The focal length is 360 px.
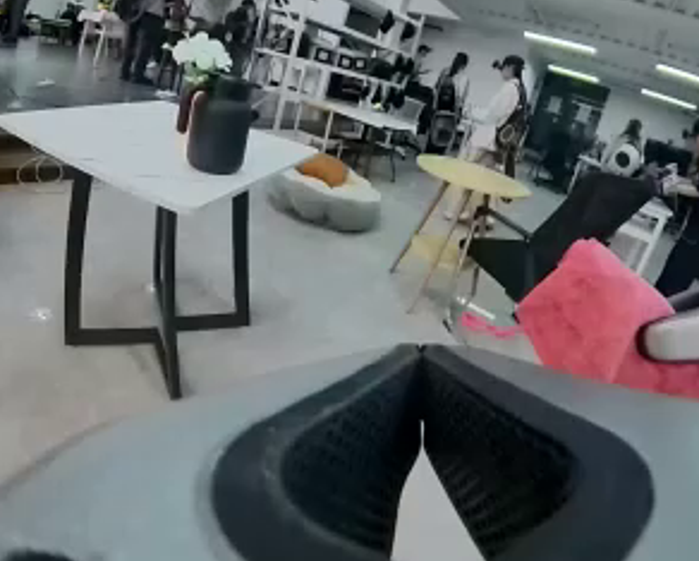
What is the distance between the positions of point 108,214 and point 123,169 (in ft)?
4.920

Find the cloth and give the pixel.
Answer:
(599, 324)

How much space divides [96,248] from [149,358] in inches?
29.24

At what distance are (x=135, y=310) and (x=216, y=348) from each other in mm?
372

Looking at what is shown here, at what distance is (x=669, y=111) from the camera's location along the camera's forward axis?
11.736ft

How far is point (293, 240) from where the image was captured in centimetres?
221.3

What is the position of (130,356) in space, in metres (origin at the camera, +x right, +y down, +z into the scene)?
(-0.764, 0.294, 1.255)

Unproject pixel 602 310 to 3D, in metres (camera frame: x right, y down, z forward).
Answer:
(0.155, 0.027, 0.198)

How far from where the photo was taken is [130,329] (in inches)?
50.66

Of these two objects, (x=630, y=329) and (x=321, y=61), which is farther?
(x=321, y=61)

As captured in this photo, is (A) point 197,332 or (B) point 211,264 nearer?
(A) point 197,332

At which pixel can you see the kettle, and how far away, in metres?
[221, 128], 0.734 metres

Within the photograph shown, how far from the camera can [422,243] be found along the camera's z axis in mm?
1897

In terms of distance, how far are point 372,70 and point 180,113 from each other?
12.557 ft

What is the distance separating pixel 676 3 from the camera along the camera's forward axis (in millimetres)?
2077

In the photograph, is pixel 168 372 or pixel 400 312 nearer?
pixel 168 372

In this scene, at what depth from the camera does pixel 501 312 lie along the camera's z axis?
1.988 m

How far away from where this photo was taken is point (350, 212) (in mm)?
2380

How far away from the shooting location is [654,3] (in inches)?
90.80
